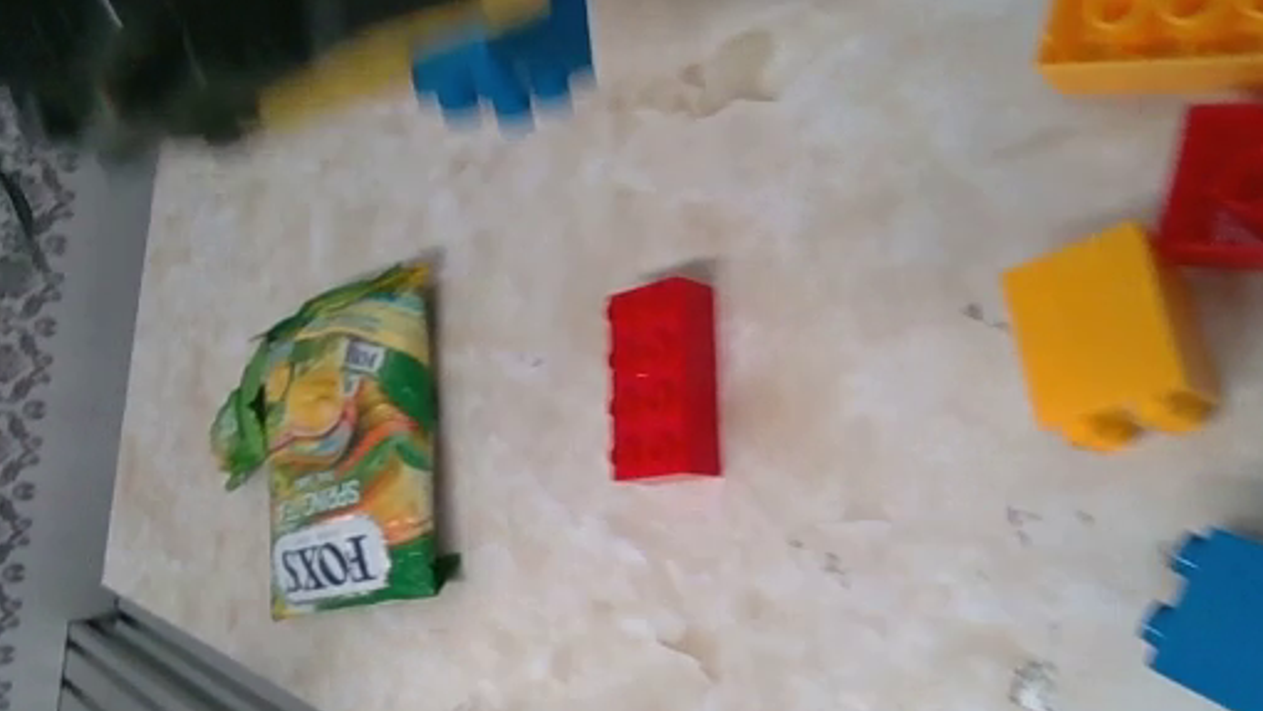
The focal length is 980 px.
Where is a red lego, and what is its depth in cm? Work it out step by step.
Location: (662, 320)
Opposite edges: (658, 281), (666, 476)
Size in the image = sqrt((666 - 658)^2 + (476 - 281)^2) = 195 px
Real size: about 6.3 cm
Depth = focal length * real size / size in the image = 980 * 6.3 / 195 = 31.7 cm
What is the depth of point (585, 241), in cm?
37.0
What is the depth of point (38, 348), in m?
0.691
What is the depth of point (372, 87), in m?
0.231
